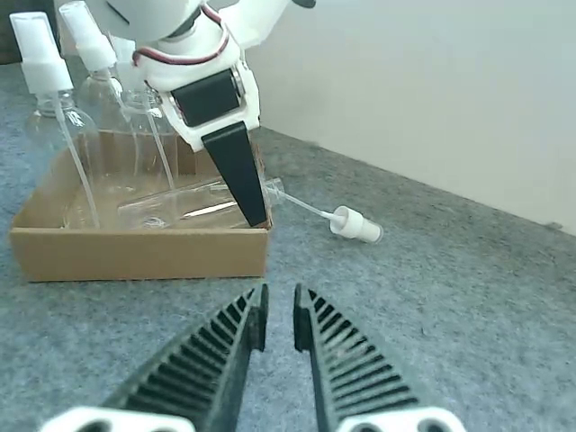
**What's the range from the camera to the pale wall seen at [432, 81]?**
40 cm

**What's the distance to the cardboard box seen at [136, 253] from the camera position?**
25 cm

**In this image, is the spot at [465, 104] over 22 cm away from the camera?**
yes

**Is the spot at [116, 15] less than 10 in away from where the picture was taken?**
yes

